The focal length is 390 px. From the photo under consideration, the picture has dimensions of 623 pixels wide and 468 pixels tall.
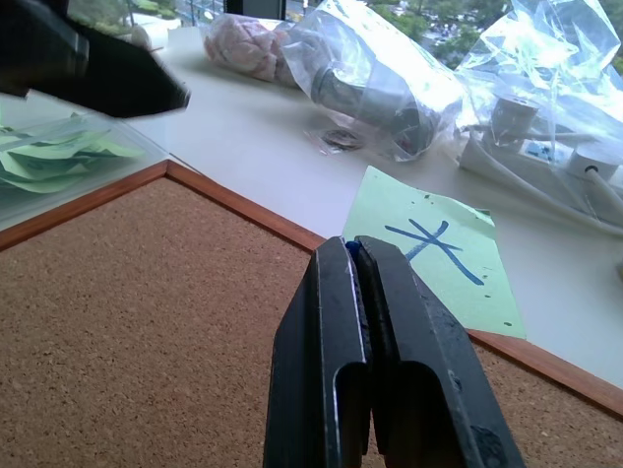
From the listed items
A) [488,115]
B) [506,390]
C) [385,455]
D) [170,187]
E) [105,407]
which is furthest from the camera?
[488,115]

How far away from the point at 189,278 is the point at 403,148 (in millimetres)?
264

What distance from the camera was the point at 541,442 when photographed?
7.48 inches

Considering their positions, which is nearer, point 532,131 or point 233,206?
point 233,206

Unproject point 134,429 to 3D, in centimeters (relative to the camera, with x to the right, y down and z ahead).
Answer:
(-8.1, 8.9, 17.3)

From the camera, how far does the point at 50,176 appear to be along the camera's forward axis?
11.99 inches

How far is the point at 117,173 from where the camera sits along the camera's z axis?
1.081 feet

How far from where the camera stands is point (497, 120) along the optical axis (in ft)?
1.216

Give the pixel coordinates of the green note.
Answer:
(433, 250)

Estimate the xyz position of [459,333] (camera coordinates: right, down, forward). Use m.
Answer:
(0.025, 0.017, 0.065)

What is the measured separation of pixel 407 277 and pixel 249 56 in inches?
21.71

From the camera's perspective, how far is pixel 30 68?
107 millimetres

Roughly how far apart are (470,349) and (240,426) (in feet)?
0.491

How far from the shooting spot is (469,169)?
40.3 cm

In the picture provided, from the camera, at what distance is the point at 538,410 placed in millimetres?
203

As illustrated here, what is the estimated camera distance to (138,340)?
20.9 centimetres

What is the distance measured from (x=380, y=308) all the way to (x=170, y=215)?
0.856 feet

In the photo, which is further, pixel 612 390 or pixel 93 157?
pixel 93 157
